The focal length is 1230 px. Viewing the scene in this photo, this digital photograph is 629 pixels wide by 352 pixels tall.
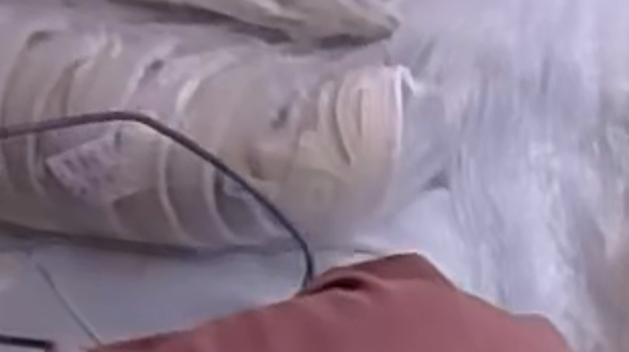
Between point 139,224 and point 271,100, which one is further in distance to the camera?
point 139,224

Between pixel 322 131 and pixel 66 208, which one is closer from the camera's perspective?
pixel 322 131

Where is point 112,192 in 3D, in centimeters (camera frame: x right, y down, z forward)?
(-11.9, 0.9, 73.0)

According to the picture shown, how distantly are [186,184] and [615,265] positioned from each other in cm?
25.6

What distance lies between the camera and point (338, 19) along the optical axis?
0.733 m

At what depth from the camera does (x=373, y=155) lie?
2.283ft

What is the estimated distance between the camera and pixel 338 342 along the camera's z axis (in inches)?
15.07

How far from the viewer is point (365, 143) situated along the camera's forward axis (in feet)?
2.251

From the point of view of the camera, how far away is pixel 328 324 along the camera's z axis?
386 millimetres

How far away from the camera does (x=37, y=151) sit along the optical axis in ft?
2.383

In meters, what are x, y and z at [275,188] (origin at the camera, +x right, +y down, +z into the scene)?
(-0.022, 0.007, 0.706)

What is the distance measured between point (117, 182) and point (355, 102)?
152mm

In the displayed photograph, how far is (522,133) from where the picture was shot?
727mm

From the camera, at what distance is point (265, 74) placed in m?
0.705

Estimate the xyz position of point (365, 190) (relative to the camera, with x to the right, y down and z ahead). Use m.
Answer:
(0.030, 0.008, 0.724)

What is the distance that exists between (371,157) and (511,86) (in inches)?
3.90

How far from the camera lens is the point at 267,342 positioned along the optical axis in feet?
1.268

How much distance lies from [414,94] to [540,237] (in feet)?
0.385

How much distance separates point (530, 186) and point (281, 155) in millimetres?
151

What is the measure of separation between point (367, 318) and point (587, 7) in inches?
14.72
